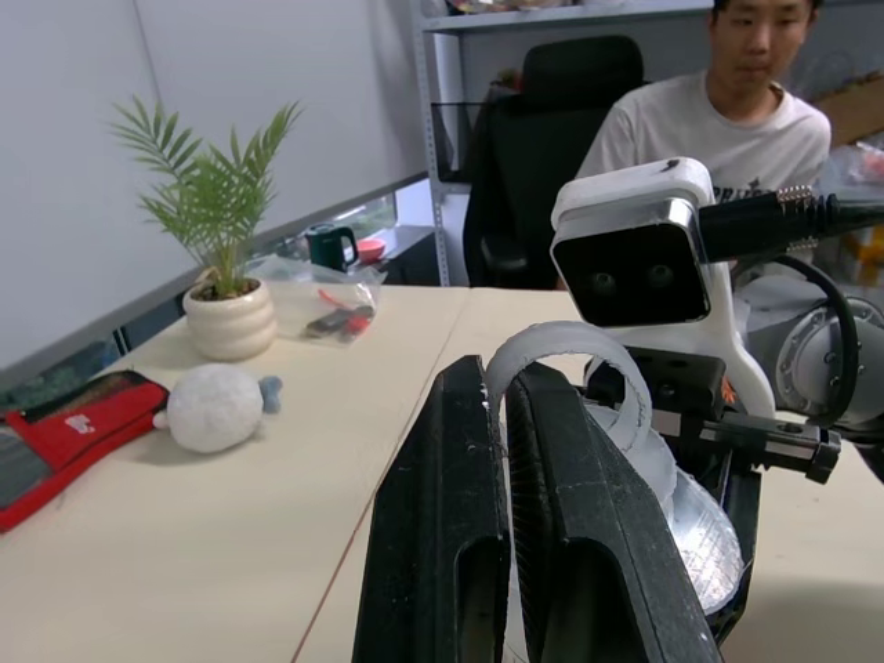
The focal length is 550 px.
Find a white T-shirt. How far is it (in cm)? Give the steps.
Location: (667, 118)
Opposite edges: (606, 118), (826, 157)
Size in pixels = √((826 - 606)² + (157 - 118)²) = 223 px
Physical size ≈ 42.2 cm
Depth = focal length × physical size / size in pixels = 550 × 42.2 / 223 = 104.1 cm
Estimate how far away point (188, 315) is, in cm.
59.8
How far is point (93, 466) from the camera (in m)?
0.46
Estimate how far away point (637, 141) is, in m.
1.05
